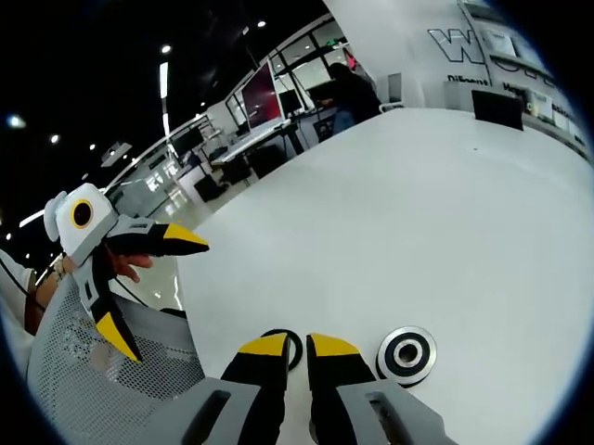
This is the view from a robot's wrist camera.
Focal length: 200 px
Q1. So how far away from us is the surface at (x=456, y=170) in this picture?
A1. 9.5 inches

Q2. The black-rimmed wheel located at (x=407, y=352) from the surface at (x=283, y=202), distance?
A2. 12.6 inches

Q3. What is the Euclidean distance between the surface at (x=307, y=131) and the surface at (x=268, y=265)?
A3. 78.5 inches

Q4. I want to know how far the surface at (x=403, y=360) is from the camera.
A4. 3.7 inches

